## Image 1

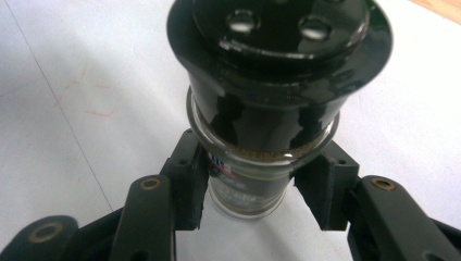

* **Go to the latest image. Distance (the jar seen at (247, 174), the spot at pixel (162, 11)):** 205 mm
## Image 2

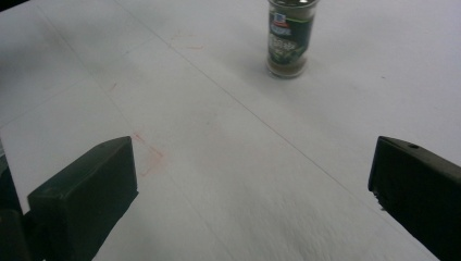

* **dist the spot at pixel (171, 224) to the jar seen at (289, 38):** 173 mm
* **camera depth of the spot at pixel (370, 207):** 164 mm
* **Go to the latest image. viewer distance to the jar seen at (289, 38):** 193 mm
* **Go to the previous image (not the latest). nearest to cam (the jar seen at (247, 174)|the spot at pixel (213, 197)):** The jar seen at (247, 174)
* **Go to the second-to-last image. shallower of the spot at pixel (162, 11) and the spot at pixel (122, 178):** The spot at pixel (122, 178)
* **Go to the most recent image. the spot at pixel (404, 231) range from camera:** 155 mm
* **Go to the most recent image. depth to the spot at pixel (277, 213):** 169 mm
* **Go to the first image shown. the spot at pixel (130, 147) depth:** 144 mm
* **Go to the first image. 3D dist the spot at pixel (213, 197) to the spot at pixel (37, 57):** 182 mm
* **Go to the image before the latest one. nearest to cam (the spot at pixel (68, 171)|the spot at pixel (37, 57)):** The spot at pixel (68, 171)
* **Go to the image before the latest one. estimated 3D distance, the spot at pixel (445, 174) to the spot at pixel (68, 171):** 217 mm
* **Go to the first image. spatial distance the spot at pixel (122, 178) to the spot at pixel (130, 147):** 20 mm
